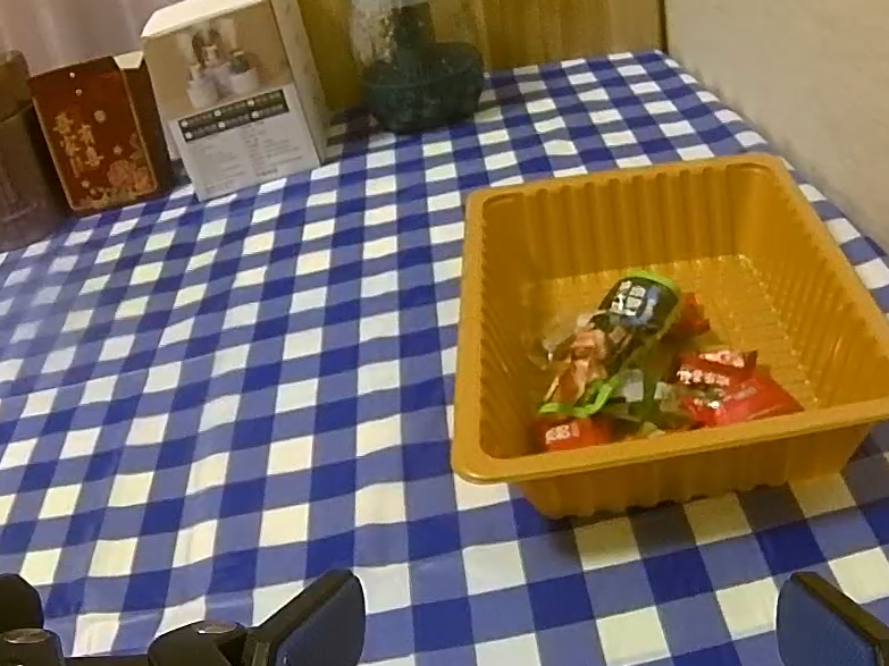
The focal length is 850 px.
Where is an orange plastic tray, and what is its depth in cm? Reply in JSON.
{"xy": [728, 229], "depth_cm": 56.9}
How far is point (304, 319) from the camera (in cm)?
58.4
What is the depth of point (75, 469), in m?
0.488
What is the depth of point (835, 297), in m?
0.437
